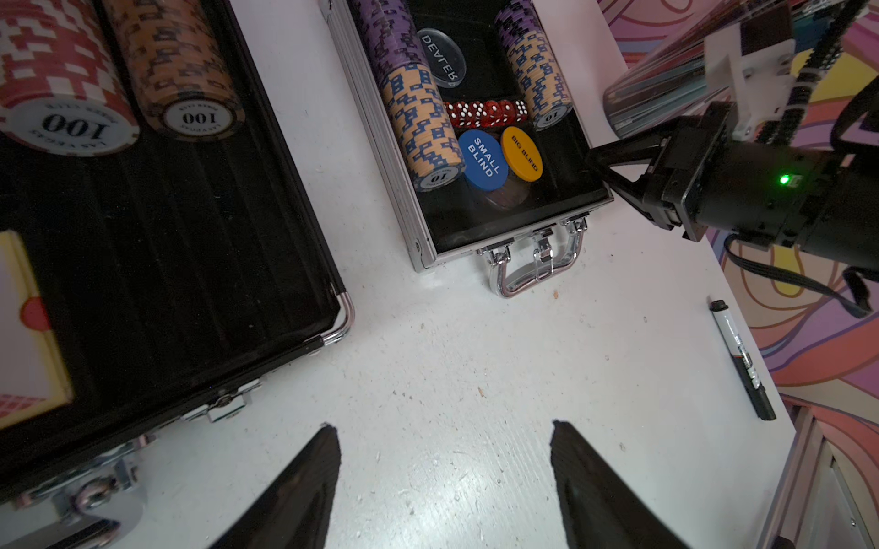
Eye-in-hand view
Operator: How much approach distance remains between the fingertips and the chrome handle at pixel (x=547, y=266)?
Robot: Approximately 16.9 centimeters.
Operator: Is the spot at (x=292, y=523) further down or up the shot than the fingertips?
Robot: Down.
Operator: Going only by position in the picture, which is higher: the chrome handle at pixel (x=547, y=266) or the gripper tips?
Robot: The chrome handle at pixel (x=547, y=266).
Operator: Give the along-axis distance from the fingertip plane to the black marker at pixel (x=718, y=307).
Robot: Approximately 25.3 centimeters.
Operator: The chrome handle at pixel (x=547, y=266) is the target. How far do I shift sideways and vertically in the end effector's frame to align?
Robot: Right: 9.0 centimeters and down: 2.5 centimeters.
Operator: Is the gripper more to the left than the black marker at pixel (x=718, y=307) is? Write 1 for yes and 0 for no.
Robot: 1
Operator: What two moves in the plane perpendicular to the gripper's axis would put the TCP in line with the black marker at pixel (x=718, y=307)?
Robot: Right: 34.1 centimeters and down: 12.0 centimeters.
